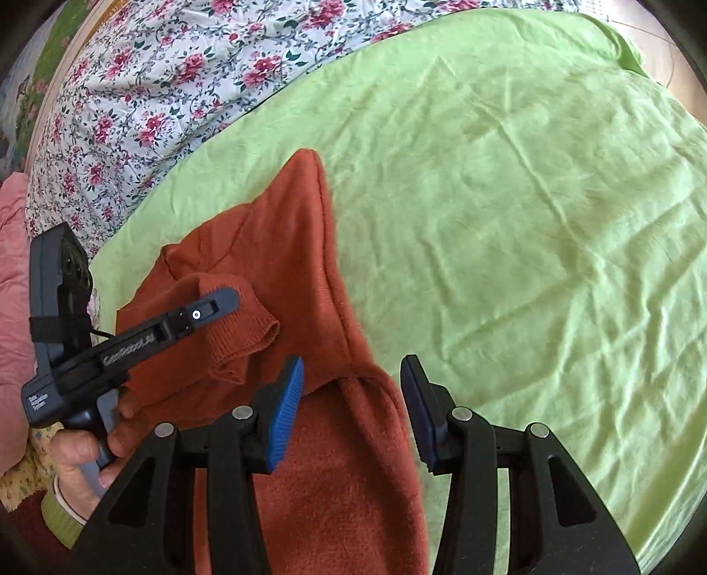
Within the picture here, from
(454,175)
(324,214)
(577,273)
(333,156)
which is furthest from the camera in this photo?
(333,156)

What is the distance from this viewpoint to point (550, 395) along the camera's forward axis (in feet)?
0.33

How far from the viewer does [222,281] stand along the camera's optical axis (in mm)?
190

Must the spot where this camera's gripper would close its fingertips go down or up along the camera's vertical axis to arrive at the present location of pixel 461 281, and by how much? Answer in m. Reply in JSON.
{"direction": "up", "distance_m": 0.043}

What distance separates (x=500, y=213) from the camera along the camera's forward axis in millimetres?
144

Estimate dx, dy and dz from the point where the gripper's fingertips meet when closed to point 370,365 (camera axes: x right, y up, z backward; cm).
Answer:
(0.9, -0.1, -1.2)

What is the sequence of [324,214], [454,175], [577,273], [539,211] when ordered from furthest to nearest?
[324,214] > [454,175] > [539,211] > [577,273]

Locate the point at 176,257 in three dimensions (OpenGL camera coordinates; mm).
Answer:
(-235, 48, -313)

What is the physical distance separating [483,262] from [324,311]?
0.320 ft

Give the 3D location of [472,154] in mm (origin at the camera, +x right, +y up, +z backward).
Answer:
(89, 102, -167)

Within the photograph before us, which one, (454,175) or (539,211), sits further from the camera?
(454,175)

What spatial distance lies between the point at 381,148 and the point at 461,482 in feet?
0.78

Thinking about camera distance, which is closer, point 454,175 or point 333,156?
point 454,175

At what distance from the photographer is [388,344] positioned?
154 mm

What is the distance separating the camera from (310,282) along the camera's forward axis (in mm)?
176

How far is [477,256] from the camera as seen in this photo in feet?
0.47

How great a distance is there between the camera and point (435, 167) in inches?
7.07

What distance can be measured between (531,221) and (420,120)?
0.14 metres

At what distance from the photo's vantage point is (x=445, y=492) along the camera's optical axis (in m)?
0.10

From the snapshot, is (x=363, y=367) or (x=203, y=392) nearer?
(x=363, y=367)

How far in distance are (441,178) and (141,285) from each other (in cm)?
48.4

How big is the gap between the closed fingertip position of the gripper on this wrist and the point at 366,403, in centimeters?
2.4

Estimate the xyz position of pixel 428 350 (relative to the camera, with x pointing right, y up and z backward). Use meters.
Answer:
(0.042, -0.031, -0.141)

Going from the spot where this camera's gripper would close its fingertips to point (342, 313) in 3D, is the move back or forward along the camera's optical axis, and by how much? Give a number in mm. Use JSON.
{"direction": "forward", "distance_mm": 31}

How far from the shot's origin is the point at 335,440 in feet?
0.44

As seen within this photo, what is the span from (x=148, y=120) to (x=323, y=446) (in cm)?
43.5

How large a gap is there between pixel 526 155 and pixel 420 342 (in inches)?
5.91
